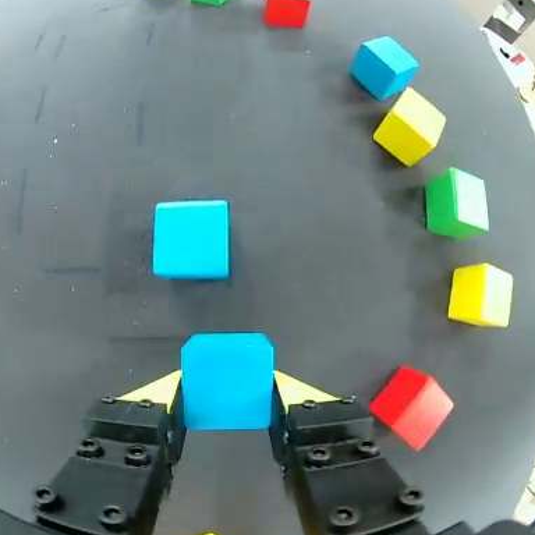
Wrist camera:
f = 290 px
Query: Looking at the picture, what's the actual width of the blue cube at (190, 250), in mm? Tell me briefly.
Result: The blue cube at (190, 250) is roughly 31 mm across.
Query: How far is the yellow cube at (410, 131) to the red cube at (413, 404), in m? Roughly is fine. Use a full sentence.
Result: The estimated distance from the red cube at (413, 404) to the yellow cube at (410, 131) is 0.14 m.
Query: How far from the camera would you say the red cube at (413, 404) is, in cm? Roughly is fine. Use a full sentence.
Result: From where the picture was taken, the red cube at (413, 404) is about 11 cm away.
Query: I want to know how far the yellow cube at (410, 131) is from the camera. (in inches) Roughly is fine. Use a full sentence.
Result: The distance from the camera to the yellow cube at (410, 131) is 5 in.
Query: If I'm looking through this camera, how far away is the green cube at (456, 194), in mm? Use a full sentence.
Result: The green cube at (456, 194) is at a depth of 117 mm.
